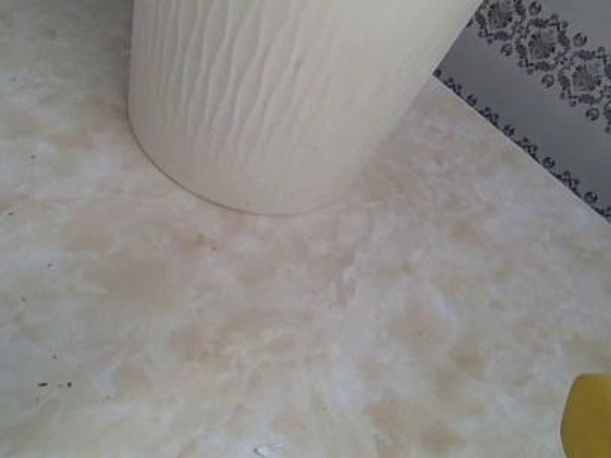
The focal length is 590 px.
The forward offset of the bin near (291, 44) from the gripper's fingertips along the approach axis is 28 centimetres.
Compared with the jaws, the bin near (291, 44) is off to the right.
